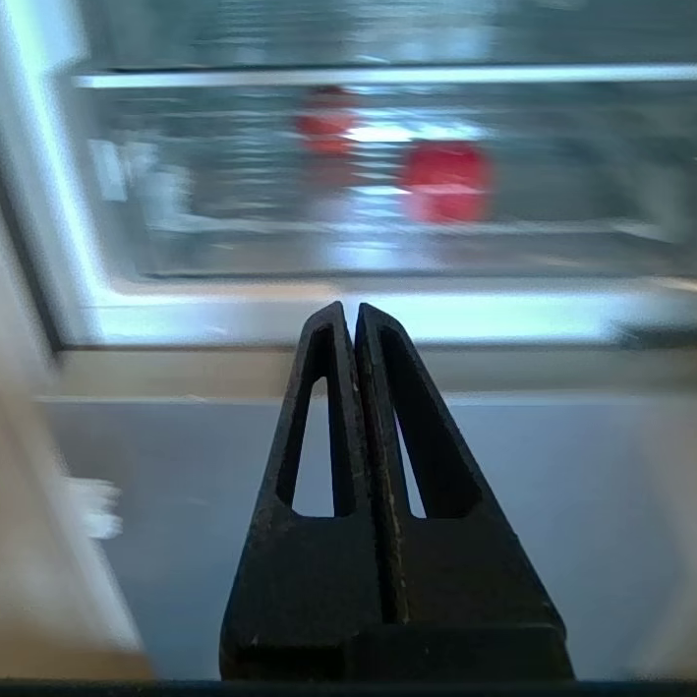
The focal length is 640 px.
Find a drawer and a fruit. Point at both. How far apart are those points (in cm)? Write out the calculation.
Drawer: at (257, 221), depth ≈ 51.6 cm
Fruit: at (449, 180), depth ≈ 50.7 cm
Difference across the image ≈ 15.7 cm
Depth difference = 51.6 − 50.7 = 0.9 cm
Total distance = √(difference across the image² + depth difference²) = √(15.7² + 0.9²) = 15.7 cm
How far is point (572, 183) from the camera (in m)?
0.512
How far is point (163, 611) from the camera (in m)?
0.717
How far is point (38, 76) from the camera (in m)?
0.412
